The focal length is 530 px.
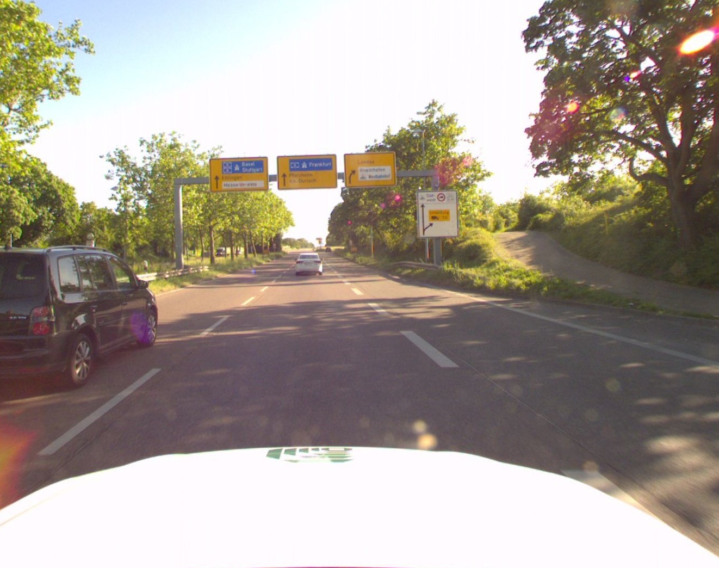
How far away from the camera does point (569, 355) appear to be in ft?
27.1

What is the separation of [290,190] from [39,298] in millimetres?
25738

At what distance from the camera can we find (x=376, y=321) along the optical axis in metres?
11.8

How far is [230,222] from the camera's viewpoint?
187ft

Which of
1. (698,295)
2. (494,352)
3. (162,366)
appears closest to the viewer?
(162,366)

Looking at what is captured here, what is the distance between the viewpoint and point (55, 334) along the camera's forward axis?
518 cm

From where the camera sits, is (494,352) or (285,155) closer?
(494,352)

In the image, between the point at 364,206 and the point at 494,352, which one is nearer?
the point at 494,352

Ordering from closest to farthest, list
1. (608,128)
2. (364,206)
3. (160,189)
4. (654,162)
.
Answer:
(608,128), (654,162), (160,189), (364,206)

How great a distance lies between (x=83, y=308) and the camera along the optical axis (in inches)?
236

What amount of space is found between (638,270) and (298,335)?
45.2ft

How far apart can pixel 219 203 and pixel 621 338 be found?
1711 inches

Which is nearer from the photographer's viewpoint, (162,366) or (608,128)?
(162,366)

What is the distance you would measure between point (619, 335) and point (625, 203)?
1827 cm

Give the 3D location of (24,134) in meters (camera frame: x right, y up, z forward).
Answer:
(-11.55, 5.06, 16.63)

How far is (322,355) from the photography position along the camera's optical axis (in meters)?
7.97

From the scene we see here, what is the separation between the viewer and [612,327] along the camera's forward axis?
11.2 m

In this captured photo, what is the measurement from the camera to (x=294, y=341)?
923cm

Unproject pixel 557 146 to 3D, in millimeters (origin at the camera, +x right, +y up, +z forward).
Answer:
(6460, 4573, 18203)

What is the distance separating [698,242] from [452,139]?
23.7 metres

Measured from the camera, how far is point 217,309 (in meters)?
14.5

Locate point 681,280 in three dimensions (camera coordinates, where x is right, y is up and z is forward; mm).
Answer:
(9317, 164, 16732)

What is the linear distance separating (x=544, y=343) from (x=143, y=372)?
634 cm
